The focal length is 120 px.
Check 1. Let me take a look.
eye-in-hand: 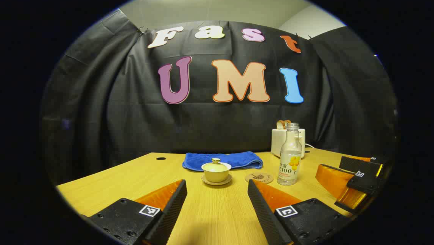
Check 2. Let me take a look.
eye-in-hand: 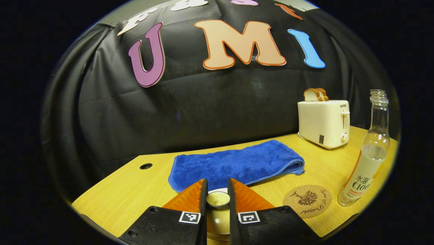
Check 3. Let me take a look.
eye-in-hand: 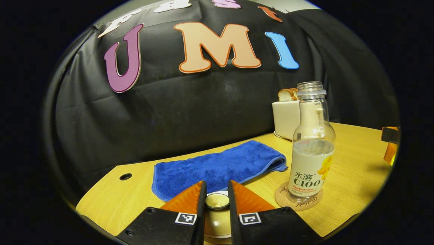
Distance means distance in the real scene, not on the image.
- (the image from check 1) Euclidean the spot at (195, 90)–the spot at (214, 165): 52.9 centimetres
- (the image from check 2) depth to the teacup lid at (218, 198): 10.6 centimetres
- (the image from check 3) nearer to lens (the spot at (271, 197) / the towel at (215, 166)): The spot at (271, 197)
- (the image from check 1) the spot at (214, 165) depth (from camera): 30.7 centimetres
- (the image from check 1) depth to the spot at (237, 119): 68.6 centimetres
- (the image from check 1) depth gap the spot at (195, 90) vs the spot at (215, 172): 40.3 centimetres
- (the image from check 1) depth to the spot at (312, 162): 39.5 centimetres
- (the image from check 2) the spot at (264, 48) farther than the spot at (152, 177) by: 11.2 centimetres
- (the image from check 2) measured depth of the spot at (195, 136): 48.1 centimetres
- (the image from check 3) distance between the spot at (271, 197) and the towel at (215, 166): 14.2 centimetres
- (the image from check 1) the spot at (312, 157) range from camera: 45.5 centimetres
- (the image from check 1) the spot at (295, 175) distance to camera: 24.7 centimetres
